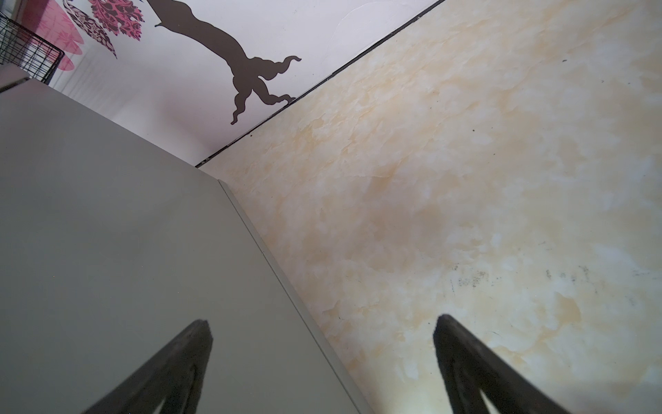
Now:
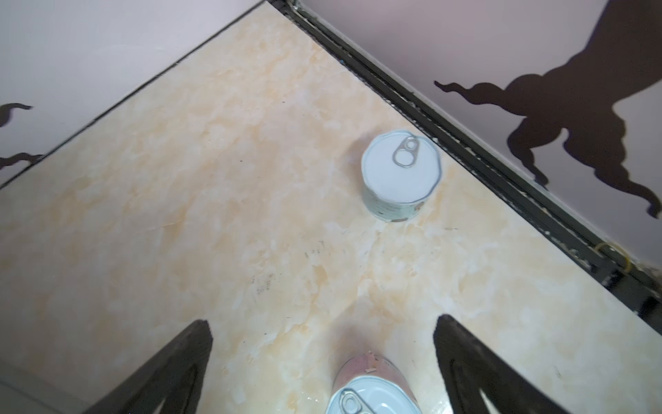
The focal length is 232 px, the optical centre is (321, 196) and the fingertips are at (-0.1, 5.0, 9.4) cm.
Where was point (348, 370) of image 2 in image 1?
out of view
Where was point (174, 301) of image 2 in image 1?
[368, 246]
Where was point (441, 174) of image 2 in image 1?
out of view
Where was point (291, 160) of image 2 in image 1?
[556, 142]
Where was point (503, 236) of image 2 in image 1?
out of view
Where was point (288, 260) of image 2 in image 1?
[514, 267]
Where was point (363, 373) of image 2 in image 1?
out of view
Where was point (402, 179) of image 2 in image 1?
out of view
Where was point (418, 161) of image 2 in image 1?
out of view
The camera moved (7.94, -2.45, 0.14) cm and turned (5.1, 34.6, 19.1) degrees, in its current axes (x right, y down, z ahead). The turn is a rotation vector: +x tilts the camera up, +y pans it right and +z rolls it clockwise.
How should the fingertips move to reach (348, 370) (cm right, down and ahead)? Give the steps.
In image 1: out of view, so can't triangulate
Depth by eye: about 19.9 cm
Right of the camera: about 2.3 cm
Down from the camera: about 14.0 cm
Offset = (right, down, depth) - fingertips = (2.3, 14.0, 19.9) - (-0.1, 5.0, 9.4) = (2.4, 9.0, 10.5) cm
Between the fingers? no
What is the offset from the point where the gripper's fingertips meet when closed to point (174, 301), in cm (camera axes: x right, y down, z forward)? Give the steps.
In image 1: (368, 246)
Lens distortion: small
With the camera's turn undone = (368, 246) rotated by (-5.1, -34.6, -19.1) degrees = (243, 276)
Disparity in x = 243 - 174 = 69 px
Pixels from centre = 243 - 321 = -78 px
Depth = (focal length * move right - pixels from centre * move ahead) / disparity = (232 * 7.94 - (-78) * 0.14) / 69 = (1842.08 - (-10.92)) / 69 = 1853 / 69 = 26.9 cm
Right of the camera: about -17.0 cm
Down from the camera: about 11.3 cm
Offset = (right, down, depth) - fingertips = (-17.0, 11.3, 26.9) - (-0.1, 5.0, 9.4) = (-16.9, 6.3, 17.5) cm
Between the fingers? no
